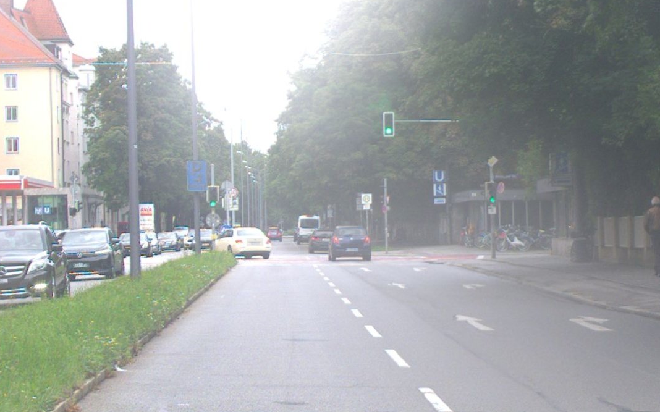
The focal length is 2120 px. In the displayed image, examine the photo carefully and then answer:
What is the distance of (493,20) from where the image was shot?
60.2 meters

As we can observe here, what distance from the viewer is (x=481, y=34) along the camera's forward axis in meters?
60.5

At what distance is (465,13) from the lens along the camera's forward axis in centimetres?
5845

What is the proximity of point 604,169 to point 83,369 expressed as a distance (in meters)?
53.0

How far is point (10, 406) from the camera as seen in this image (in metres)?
13.6

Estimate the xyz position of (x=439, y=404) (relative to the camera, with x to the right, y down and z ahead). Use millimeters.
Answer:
(926, 1667, 17914)

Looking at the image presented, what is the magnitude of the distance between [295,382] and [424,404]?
2.61 metres

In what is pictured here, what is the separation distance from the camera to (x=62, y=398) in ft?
50.8

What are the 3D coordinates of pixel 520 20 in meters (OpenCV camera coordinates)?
(5.48, -5.30, 61.15)

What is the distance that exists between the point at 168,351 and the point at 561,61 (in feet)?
106

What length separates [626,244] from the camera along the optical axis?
220 ft

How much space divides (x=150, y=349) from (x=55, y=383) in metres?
7.64

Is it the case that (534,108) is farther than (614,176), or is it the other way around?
(614,176)

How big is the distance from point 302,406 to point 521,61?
38.4 m

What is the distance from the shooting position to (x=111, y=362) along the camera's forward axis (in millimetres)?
19345

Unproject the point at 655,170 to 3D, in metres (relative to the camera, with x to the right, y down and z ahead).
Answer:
(8.97, -0.97, 58.42)

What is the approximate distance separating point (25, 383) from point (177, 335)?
1348 centimetres

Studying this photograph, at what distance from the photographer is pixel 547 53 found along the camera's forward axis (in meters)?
56.0

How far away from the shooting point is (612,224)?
229 feet
